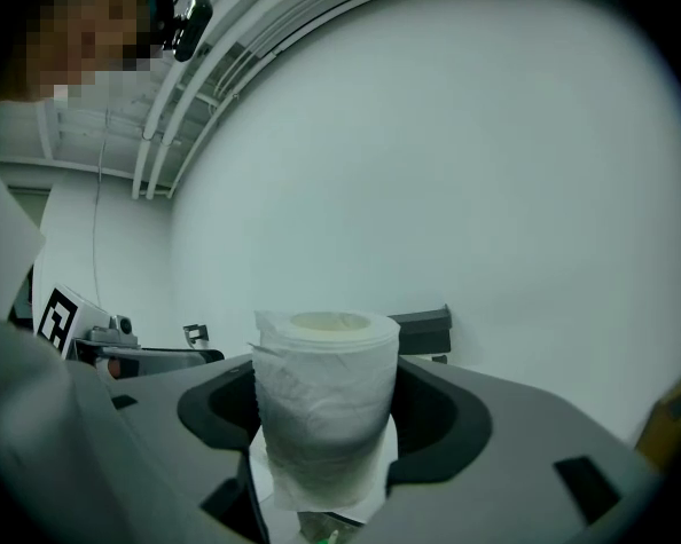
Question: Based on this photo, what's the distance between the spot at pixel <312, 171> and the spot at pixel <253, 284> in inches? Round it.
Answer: About 17 inches

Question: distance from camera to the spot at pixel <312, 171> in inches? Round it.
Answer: About 18 inches

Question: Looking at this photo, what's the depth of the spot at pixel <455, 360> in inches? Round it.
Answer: About 12 inches

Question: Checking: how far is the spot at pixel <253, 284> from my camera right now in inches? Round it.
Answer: About 23 inches

